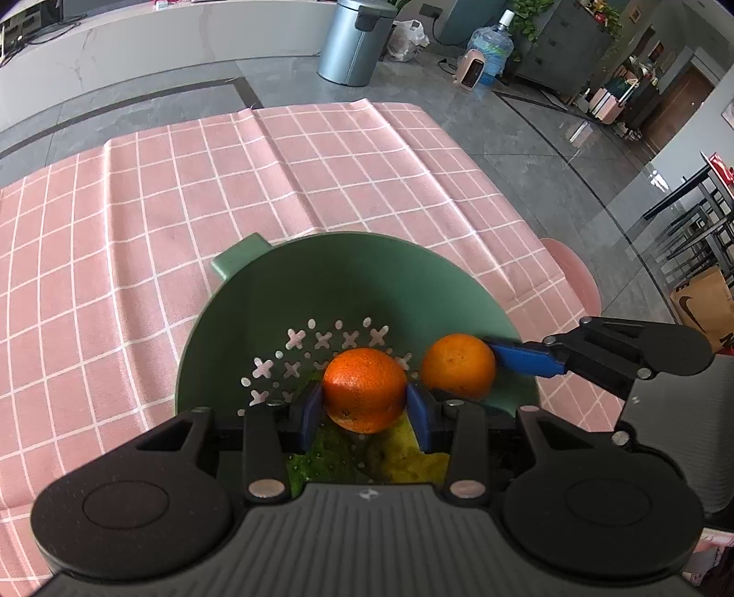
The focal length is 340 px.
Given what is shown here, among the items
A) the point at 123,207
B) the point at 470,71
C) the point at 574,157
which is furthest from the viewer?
the point at 574,157

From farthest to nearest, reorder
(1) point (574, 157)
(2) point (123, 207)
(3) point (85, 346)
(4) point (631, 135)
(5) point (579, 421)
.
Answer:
(4) point (631, 135), (1) point (574, 157), (5) point (579, 421), (2) point (123, 207), (3) point (85, 346)

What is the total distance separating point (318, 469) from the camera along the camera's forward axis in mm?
137

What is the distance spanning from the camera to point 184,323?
0.713ft

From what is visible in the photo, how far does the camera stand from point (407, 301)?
0.772ft

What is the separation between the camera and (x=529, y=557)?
0.04 metres

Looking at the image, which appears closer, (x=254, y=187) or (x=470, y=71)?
(x=254, y=187)

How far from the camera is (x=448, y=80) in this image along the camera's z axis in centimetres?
162.4

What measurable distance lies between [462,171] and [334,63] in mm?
1146

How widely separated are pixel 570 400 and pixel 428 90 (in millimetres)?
1663

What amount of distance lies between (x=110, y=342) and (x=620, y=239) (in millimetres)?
1993

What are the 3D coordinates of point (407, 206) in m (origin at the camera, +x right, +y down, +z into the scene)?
(0.042, -0.106, 0.344)

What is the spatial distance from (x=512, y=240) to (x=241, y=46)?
1471 mm

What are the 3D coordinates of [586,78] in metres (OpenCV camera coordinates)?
(2.092, -2.181, 2.173)

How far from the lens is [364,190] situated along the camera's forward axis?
1.103 feet

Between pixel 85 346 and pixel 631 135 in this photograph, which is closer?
pixel 85 346

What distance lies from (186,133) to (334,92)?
1110 mm

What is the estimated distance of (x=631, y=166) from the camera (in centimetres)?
242.1

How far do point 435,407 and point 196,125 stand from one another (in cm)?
38.3

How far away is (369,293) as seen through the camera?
234mm

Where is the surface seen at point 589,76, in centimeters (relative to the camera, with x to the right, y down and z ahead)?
(212.2, -221.2, 214.8)

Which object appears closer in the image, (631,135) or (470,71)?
(470,71)

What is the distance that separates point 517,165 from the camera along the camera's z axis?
1.33 metres
